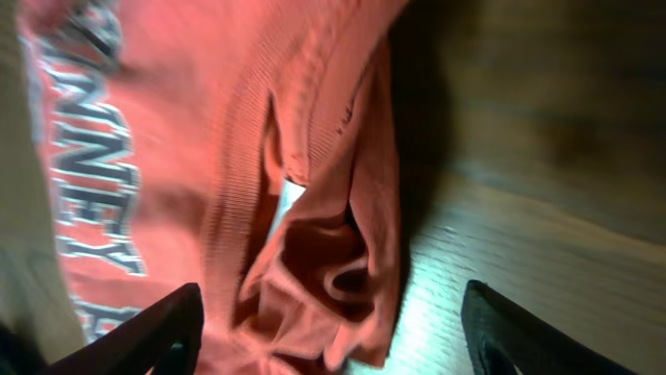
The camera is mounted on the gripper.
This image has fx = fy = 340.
How big is the sideways gap from the hand to the ribbed coral cloth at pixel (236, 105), and which way in millimetres? A rough figure will do. Spell it out. thirty-five millimetres to the left
Still short of the ribbed coral cloth after the jaws advance 110 millimetres straight ahead? Answer yes or no. no
